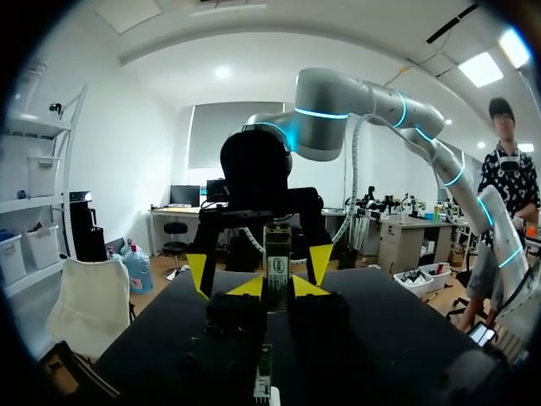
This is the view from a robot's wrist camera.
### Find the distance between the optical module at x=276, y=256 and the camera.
0.11 m

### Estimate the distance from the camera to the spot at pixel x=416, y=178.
2.40 m

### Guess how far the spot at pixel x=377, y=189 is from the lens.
2.68 m

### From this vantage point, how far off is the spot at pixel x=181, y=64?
1.60 m

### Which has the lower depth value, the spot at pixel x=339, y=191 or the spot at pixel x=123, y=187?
The spot at pixel x=123, y=187

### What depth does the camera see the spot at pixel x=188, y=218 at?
2.86 m

